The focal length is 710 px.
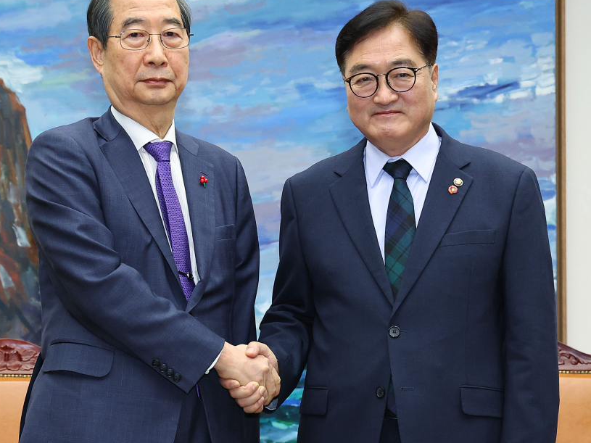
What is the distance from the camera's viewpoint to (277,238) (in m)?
2.69

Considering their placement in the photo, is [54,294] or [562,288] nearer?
[54,294]

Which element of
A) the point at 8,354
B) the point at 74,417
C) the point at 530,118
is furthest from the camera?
the point at 530,118

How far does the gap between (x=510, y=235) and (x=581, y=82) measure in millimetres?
1531

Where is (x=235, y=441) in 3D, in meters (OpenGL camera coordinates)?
(-0.13, -0.47, -1.50)

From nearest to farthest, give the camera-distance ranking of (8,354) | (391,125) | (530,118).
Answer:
(391,125) < (8,354) < (530,118)

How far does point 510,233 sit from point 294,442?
1.40 meters

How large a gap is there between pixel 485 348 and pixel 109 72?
103cm

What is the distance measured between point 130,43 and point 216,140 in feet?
3.58

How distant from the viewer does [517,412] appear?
1.48 m

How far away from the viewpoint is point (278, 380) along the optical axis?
1.62 m

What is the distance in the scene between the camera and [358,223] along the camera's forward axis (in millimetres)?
1642

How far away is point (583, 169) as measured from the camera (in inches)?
111

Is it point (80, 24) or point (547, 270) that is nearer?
point (547, 270)

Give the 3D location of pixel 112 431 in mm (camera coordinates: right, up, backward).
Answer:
(-354, -406, -1348)

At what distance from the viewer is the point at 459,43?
279 cm

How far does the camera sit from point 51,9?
2.64m

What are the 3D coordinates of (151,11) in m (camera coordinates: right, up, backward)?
(-0.32, 0.47, -1.60)

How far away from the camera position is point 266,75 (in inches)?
107

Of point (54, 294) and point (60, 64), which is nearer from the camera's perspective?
point (54, 294)

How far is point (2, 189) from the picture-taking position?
2.55 metres

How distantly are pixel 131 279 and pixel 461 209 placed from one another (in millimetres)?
735

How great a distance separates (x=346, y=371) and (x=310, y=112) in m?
1.38
